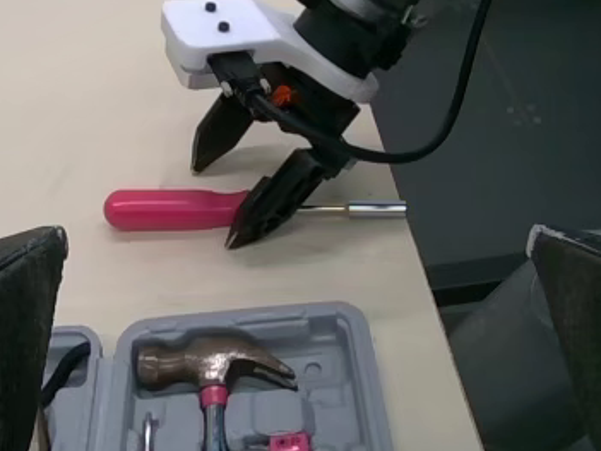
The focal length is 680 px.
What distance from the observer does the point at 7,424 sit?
2.97 inches

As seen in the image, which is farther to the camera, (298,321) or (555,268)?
(298,321)

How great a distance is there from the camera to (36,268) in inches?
3.42

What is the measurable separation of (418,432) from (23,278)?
24.9cm

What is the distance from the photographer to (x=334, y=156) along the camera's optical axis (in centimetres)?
34.5

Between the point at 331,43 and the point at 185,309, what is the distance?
0.153 metres

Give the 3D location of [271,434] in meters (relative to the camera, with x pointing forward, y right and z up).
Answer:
(0.284, -0.012, -0.086)

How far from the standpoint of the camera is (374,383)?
0.297 metres

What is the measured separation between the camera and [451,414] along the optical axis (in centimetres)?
30.6

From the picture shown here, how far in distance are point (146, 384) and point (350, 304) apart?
0.101m

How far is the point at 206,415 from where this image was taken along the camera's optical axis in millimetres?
294

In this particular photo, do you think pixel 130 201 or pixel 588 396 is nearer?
pixel 588 396

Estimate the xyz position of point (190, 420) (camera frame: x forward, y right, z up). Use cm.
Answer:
(29.2, -4.7, -8.4)

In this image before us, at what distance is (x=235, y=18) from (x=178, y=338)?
15.3 cm

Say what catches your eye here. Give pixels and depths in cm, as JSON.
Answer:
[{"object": "hammer", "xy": [208, 371], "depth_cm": 30.7}]

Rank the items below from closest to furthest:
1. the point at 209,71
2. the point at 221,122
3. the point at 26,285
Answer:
the point at 26,285
the point at 209,71
the point at 221,122

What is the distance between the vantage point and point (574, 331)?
95mm

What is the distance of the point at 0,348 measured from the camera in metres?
0.073
